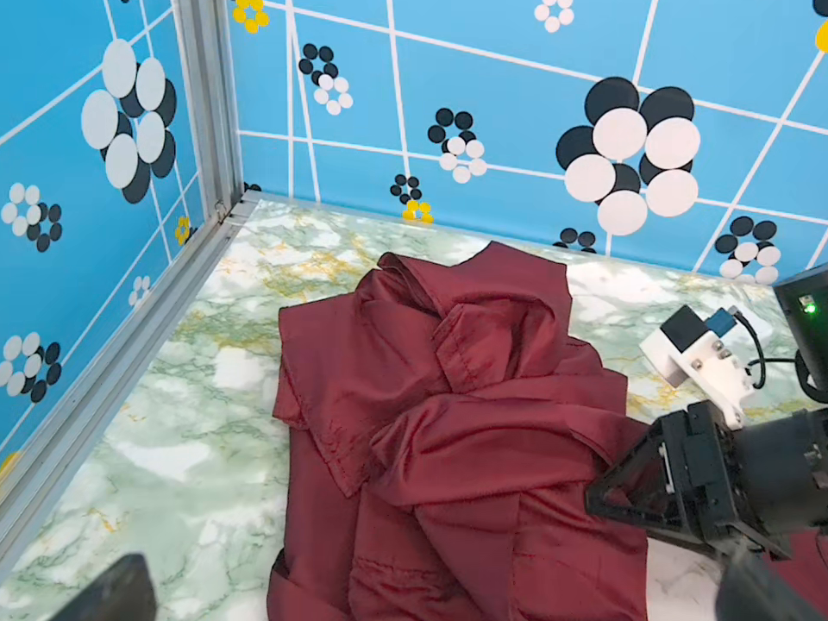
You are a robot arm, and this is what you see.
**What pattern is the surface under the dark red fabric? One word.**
Marble

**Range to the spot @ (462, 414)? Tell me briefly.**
38.0 cm from the camera.

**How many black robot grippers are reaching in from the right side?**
There is one black gripper reaching in from the right.

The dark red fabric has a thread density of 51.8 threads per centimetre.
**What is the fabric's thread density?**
51.8 threads per centimetre

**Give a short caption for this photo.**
Robot gripper handling crumpled maroon fabric

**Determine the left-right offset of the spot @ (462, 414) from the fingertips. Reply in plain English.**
2.9 cm to the right to line up with the spot @ (462, 414).

